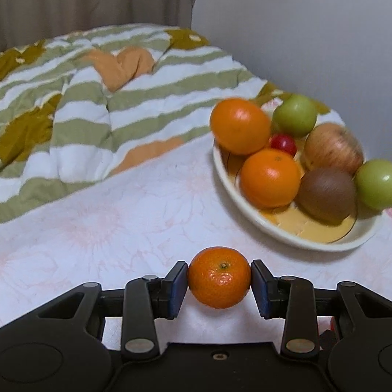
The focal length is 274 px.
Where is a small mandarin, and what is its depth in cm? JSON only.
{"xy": [219, 277], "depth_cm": 13.8}
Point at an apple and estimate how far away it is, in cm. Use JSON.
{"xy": [333, 148], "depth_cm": 26.5}
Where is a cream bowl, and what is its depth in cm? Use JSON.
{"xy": [293, 240], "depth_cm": 21.6}
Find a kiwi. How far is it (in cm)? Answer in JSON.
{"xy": [326, 194], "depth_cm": 24.9}
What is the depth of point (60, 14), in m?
0.804
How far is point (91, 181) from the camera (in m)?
0.454
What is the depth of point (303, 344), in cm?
6.3
